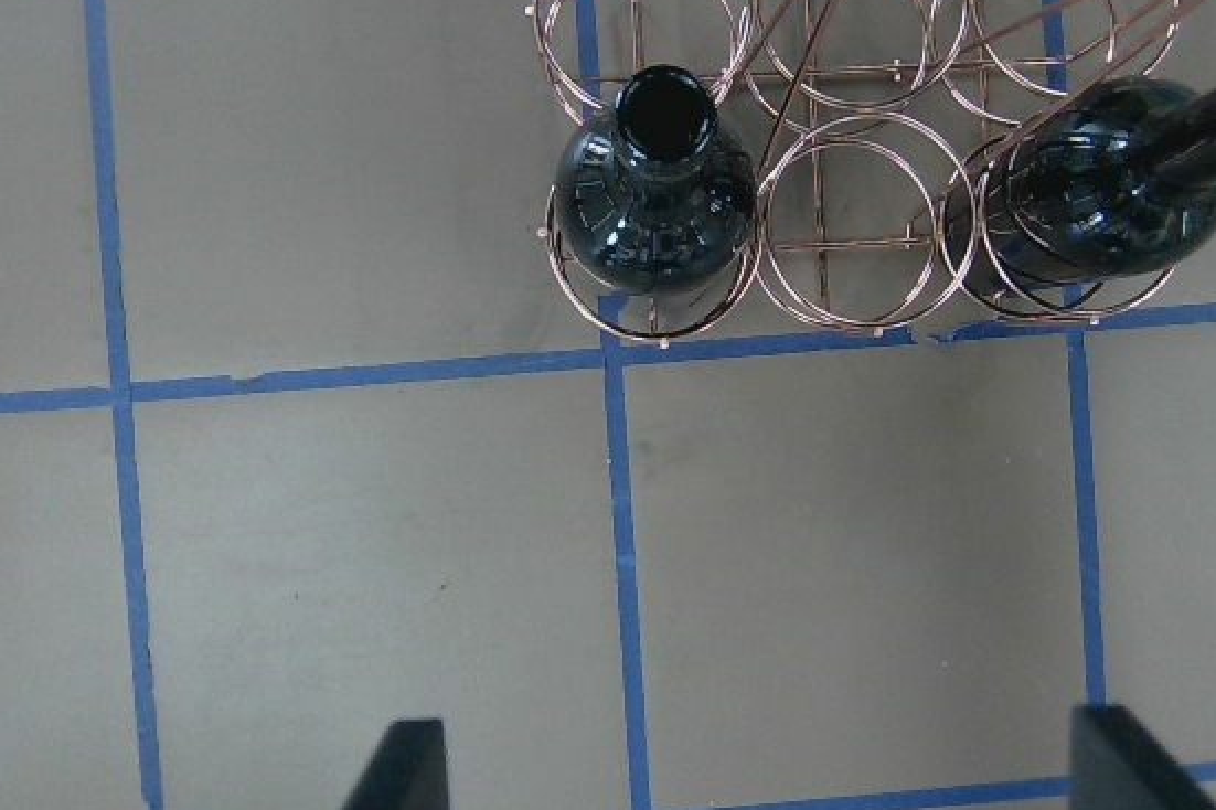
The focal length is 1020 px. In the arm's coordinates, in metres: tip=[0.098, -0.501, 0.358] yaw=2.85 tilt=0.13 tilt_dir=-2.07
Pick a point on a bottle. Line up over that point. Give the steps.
Bottle: at (658, 135)
Spot straight below the gripper: (684, 500)
Offset right in the image ~ -0.012 m
Offset up in the image ~ 0.119 m
Image right, in the arm's axes = (cos(yaw), sin(yaw)) = (cos(2.85), sin(2.85)) = (-0.958, 0.287)
Image up, in the arm's axes = (-sin(yaw), cos(yaw)) = (-0.287, -0.958)
Move = offset right * image right + offset up * image up = -0.012 * (-0.958, 0.287) + 0.119 * (-0.287, -0.958) = (-0.023, -0.117) m
Goal = tip + move = (0.098, -0.501) + (-0.023, -0.117) = (0.075, -0.618) m
Length of the move = sqrt((-0.023)**2 + (-0.117)**2) = 0.119 m
Lined up before moving (within 0.02 m)? 0.119 >= 0.02, so no
